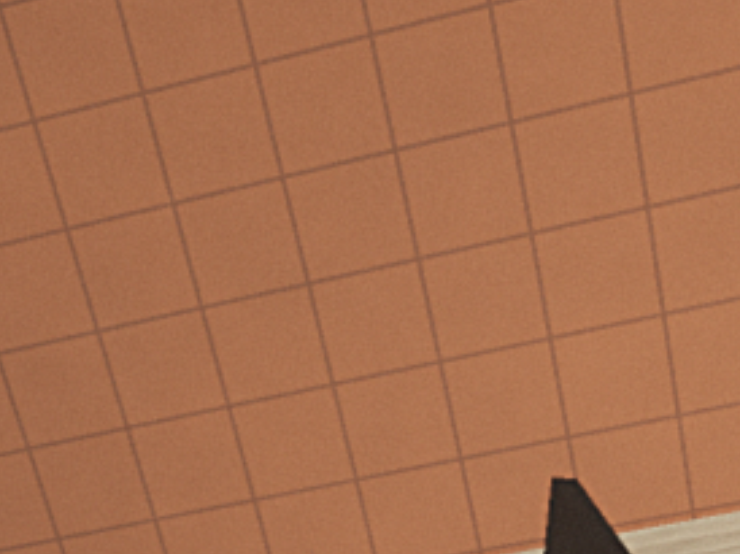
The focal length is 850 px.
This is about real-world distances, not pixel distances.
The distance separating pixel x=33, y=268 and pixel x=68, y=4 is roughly 70 mm.
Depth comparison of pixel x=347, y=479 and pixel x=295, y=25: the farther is pixel x=347, y=479.
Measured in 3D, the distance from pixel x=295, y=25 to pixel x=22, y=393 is 125 mm.
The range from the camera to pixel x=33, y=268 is 217 mm.
